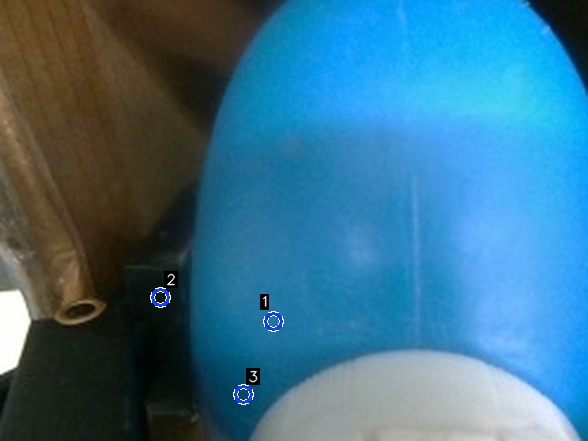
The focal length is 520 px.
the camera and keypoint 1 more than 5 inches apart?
no
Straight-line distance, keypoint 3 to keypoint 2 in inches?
approx. 0.8 inches
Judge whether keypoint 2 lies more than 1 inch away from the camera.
yes
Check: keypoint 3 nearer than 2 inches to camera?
no
